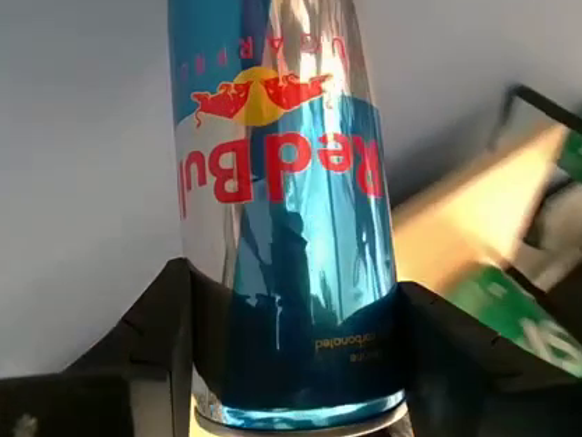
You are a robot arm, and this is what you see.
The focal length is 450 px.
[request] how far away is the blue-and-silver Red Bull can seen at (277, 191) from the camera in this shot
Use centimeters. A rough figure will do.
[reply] 9 cm
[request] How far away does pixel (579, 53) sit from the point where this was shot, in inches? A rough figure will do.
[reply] 14 in
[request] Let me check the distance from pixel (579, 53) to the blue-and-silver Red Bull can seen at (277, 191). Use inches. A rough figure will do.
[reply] 14 in
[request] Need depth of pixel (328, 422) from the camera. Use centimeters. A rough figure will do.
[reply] 8 cm
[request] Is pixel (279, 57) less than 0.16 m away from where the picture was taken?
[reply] yes
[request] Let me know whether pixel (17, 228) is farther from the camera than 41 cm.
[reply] no
